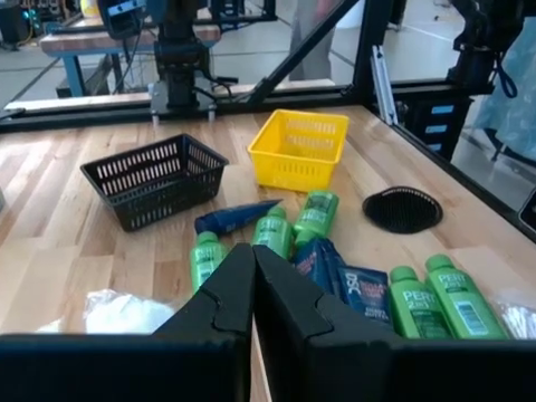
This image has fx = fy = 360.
If fog creeps into the image from the bottom edge, which of the black disc at pixel (403, 211) or the green bottle at pixel (472, 323) is swallowed first?
the green bottle
Scrolling through this picture from its upper end, which of the black disc at pixel (403, 211) or the green bottle at pixel (472, 323) do you come across first?
the black disc
If this photo were printed mirror-reversed across a two-page spread, which page would the black basket at pixel (125, 178) be on, left or right?
right
If the camera pans right, does the black basket at pixel (125, 178) leave the frame later or earlier than whatever is at the centre right now?
earlier
